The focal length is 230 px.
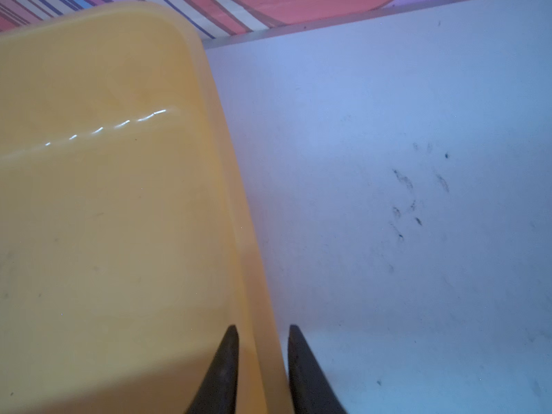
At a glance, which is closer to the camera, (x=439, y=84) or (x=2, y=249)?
(x=2, y=249)

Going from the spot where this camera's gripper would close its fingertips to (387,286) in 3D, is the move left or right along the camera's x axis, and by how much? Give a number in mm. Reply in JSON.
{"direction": "right", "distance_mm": 75}

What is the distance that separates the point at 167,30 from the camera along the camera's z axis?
0.13 meters

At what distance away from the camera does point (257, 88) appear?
0.20 metres

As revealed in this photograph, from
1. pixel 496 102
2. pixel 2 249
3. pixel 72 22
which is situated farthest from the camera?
pixel 496 102

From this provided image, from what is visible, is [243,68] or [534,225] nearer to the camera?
[534,225]

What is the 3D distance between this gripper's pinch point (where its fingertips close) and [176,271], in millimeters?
81

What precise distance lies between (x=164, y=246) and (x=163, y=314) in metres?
0.04

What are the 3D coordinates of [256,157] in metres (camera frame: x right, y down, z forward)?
(-0.016, -0.036, 0.179)

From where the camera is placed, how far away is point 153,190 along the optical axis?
0.536ft

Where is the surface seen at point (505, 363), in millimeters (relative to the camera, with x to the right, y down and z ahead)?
(129, 82, 139)

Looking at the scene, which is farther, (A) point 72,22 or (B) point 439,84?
(B) point 439,84

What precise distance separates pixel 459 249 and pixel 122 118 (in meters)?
0.26

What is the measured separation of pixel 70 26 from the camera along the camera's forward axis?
125 mm

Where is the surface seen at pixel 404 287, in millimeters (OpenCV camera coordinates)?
(80, 47, 151)

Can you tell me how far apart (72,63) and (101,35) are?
0.03 meters

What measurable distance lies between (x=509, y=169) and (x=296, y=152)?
6.02 inches

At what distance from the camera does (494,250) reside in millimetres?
159

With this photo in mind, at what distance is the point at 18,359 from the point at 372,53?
338 millimetres

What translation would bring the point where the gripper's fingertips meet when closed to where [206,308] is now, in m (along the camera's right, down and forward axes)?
(-0.038, 0.008, 0.047)

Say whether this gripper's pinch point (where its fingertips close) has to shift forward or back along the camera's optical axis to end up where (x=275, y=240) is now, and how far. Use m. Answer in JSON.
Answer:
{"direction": "forward", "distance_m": 0.064}

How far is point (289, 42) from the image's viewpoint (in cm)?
22.0

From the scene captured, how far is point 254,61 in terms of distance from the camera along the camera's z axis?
0.21 metres

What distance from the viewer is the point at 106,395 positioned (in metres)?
0.13

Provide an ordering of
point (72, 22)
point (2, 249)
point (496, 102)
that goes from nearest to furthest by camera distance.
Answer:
point (72, 22) < point (2, 249) < point (496, 102)

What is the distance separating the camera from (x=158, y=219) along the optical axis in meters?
0.16

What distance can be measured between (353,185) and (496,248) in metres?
0.10
